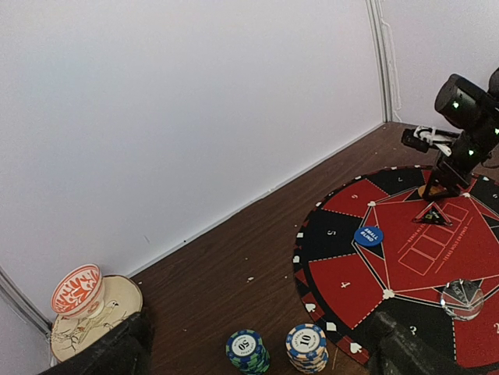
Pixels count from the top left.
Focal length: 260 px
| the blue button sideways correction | 17.6cm right |
